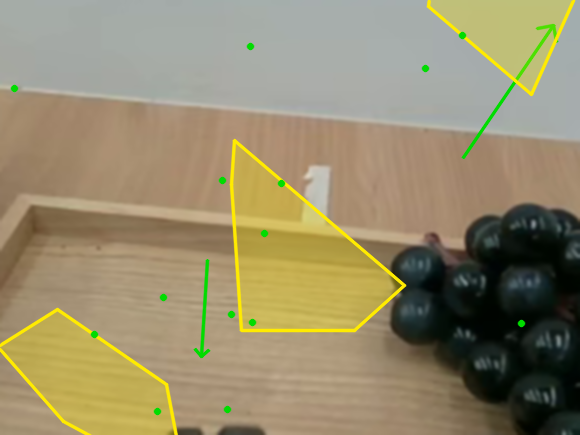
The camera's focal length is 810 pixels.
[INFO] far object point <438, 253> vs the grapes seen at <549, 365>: Point <438, 253>
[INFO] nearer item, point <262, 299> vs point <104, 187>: Point <262, 299>
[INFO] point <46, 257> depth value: 34.5 centimetres
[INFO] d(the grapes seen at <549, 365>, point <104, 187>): 24.7 centimetres
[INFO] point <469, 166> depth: 45.2 centimetres
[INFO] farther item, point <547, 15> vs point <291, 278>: Point <547, 15>
